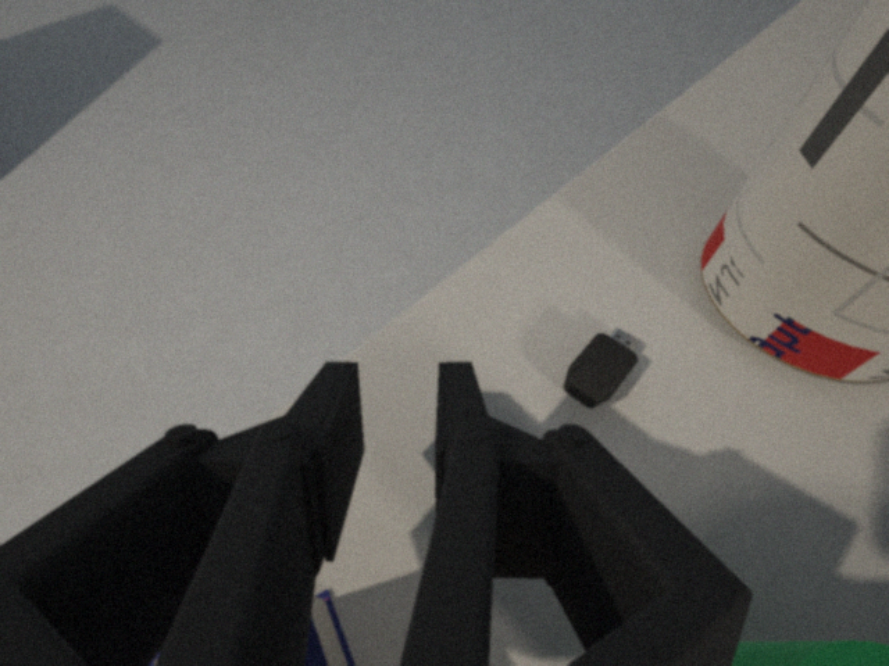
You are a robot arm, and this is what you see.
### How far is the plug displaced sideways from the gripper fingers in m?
From here, 0.057m right.

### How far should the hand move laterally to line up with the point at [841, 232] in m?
Roughly 0.108m right for the point at [841, 232].

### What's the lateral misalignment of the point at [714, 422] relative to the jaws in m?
That's 0.091m right.

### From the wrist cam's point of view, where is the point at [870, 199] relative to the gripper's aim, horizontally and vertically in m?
The move is 0.107m right and 0.046m up.

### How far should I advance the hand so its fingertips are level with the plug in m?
About 0.033m, forward only.

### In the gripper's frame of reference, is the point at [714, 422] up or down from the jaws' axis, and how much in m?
Go 0.021m down.

